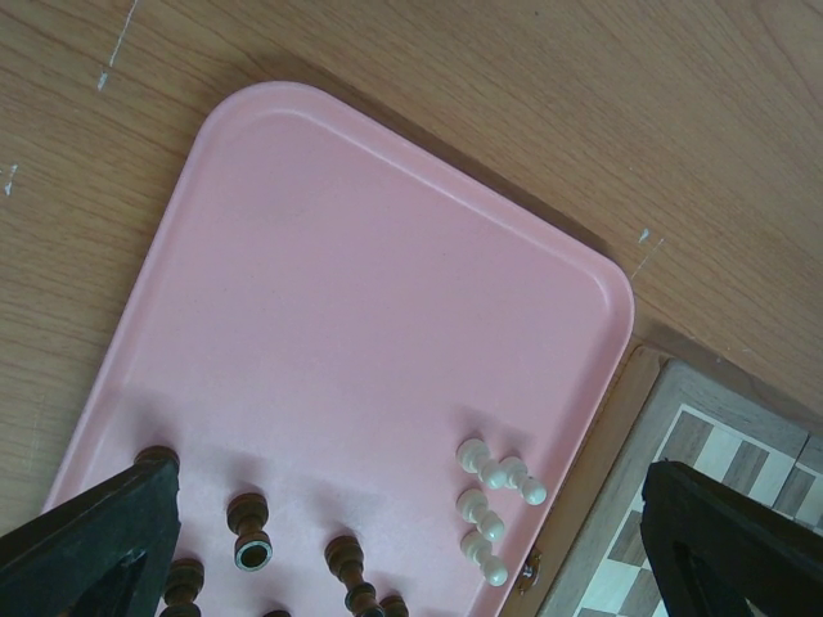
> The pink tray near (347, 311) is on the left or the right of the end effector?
left
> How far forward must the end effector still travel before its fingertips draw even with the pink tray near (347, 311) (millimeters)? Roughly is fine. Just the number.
122
